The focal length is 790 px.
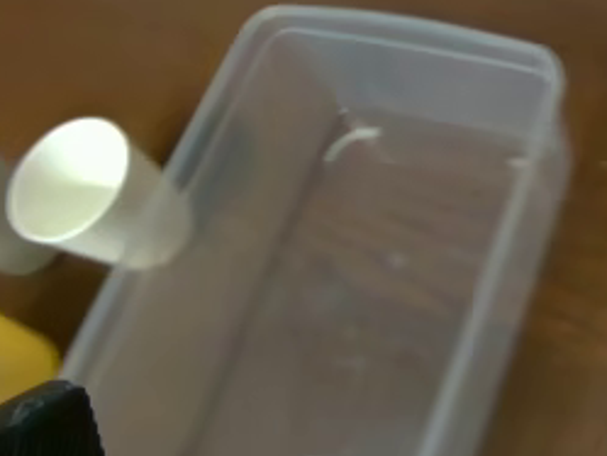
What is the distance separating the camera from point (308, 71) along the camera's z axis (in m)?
0.462

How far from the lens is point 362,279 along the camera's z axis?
46.1 cm

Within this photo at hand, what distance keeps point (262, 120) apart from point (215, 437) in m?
0.179

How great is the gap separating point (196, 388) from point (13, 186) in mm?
155

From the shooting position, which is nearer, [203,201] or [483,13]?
[203,201]

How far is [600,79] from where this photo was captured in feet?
1.430

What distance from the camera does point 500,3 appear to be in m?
0.486

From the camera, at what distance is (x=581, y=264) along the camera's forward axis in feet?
1.327

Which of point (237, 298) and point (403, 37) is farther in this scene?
point (237, 298)

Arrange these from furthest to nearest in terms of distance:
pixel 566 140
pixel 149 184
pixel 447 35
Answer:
pixel 149 184
pixel 566 140
pixel 447 35

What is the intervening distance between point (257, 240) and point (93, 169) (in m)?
0.105

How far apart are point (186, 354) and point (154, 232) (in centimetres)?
7.8

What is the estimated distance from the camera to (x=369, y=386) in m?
0.436

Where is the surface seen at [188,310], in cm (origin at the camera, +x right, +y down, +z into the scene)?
(-5.8, 4.3, 44.8)

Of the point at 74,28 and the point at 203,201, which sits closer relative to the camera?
the point at 203,201

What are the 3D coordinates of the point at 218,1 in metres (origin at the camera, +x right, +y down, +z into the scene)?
(-0.061, -0.168, 0.599)

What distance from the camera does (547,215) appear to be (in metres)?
0.401

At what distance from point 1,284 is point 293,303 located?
0.731 feet

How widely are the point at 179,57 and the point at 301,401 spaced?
275mm

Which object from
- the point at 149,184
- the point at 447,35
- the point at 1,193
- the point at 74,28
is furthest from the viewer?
the point at 74,28

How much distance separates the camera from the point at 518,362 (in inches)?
15.97

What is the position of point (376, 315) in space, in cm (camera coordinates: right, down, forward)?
(4.2, 4.9, 44.8)

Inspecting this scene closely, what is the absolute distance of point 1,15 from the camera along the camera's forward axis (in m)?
0.704
